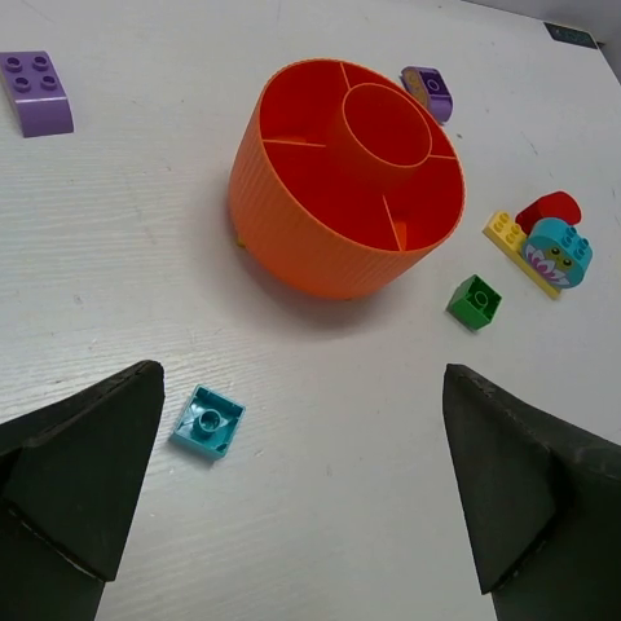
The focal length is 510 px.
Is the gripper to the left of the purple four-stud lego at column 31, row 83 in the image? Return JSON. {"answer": false}
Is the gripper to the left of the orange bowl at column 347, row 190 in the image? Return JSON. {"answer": true}
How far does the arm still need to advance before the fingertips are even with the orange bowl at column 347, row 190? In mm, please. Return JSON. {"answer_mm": 176}
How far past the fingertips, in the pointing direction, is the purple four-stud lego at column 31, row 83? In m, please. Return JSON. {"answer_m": 0.239}
